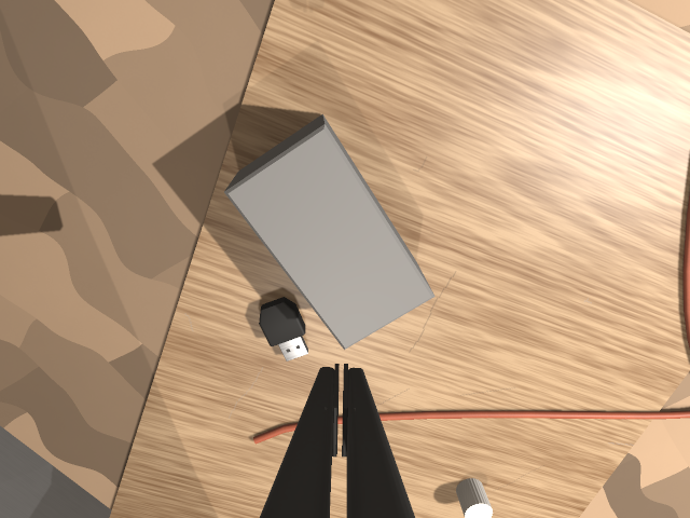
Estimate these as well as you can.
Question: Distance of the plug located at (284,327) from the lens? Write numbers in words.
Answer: Twenty-four centimetres

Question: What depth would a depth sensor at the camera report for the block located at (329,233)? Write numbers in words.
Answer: Nineteen centimetres

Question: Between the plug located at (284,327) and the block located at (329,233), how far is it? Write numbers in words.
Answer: Seven centimetres

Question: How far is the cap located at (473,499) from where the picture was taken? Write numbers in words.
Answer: Twenty-eight centimetres

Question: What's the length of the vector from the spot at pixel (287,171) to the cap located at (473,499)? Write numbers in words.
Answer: Twenty-two centimetres

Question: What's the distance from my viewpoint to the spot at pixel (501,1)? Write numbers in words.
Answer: Twenty centimetres

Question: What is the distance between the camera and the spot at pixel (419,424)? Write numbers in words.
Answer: Twenty-seven centimetres

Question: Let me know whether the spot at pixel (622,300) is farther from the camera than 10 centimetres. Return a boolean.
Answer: True

